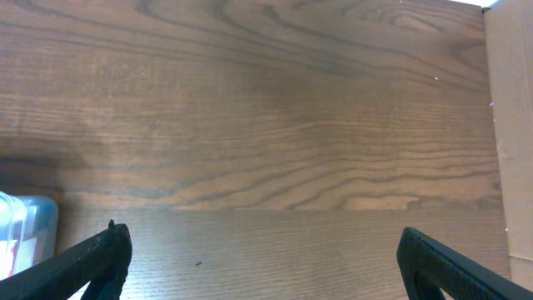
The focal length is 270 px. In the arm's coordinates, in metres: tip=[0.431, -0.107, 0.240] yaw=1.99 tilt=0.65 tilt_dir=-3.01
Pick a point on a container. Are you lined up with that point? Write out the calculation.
Container: at (28, 212)
Where the gripper would land if it went straight down: (222, 213)
Error right in the picture ~ -0.178 m
Error up in the picture ~ 0.005 m
Picture right, in the arm's axes = (cos(yaw), sin(yaw)) = (cos(1.99), sin(1.99)) = (-0.407, 0.913)
Picture up, in the arm's axes = (-sin(yaw), cos(yaw)) = (-0.913, -0.407)
Move = error right * picture right + error up * picture up = -0.178 * (-0.407, 0.913) + 0.005 * (-0.913, -0.407) = (0.068, -0.165) m
Goal = tip + move = (0.431, -0.107) + (0.068, -0.165) = (0.499, -0.272) m
Distance to move = sqrt(0.068**2 + (-0.165)**2) = 0.178 m
Lined up (within 0.02 m)? 0.178 >= 0.02, so no
